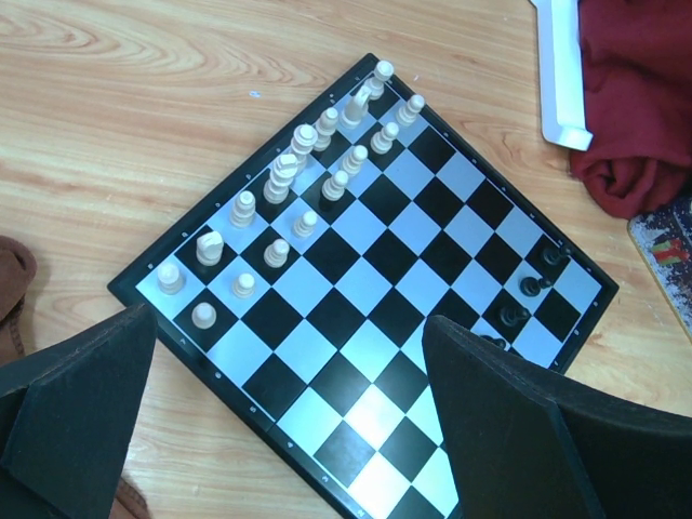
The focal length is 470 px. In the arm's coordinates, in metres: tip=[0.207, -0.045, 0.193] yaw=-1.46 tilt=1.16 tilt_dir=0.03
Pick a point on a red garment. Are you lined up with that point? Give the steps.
Red garment: pixel (657, 43)
Where the gripper would land if it went straight down: (242, 361)
Error right in the image ≈ 0.306 m
Error up in the image ≈ 0.246 m
Image right, in the arm's axes = (cos(yaw), sin(yaw)) = (cos(-1.46), sin(-1.46)) = (0.111, -0.994)
Image up, in the arm's axes = (-sin(yaw), cos(yaw)) = (0.994, 0.111)
Move = error right * image right + error up * image up = 0.306 * (0.111, -0.994) + 0.246 * (0.994, 0.111) = (0.278, -0.277) m
New position = tip + move = (0.207, -0.045) + (0.278, -0.277) = (0.485, -0.322) m
Length of the move = sqrt(0.278^2 + (-0.277)^2) = 0.392 m
Lined up (within 0.02 m)? 0.392 >= 0.02, so no
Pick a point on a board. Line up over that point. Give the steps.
Board: pixel (431, 238)
Where the gripper would land if it went straight down: (242, 361)
Error right in the image ≈ 0.139 m
Error up in the image ≈ 0.095 m
Image right, in the arm's axes = (cos(yaw), sin(yaw)) = (cos(-1.46), sin(-1.46)) = (0.111, -0.994)
Image up, in the arm's axes = (-sin(yaw), cos(yaw)) = (0.994, 0.111)
Move = error right * image right + error up * image up = 0.139 * (0.111, -0.994) + 0.095 * (0.994, 0.111) = (0.110, -0.128) m
New position = tip + move = (0.207, -0.045) + (0.110, -0.128) = (0.317, -0.173) m
Length of the move = sqrt(0.110^2 + (-0.128)^2) = 0.169 m
Already lined up (within 0.02 m)? 0.169 >= 0.02, so no
